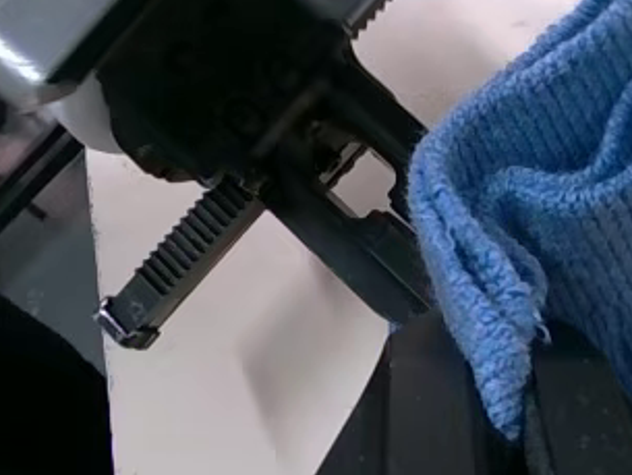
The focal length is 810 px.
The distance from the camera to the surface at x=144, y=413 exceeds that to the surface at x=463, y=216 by five inches.
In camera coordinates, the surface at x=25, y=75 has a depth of four inches.
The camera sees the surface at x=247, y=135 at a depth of six inches.
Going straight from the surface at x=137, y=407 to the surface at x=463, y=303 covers six inches.
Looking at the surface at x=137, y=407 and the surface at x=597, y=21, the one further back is the surface at x=137, y=407.
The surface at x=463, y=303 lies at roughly three inches from the camera.
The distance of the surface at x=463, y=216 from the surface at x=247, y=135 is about three inches.
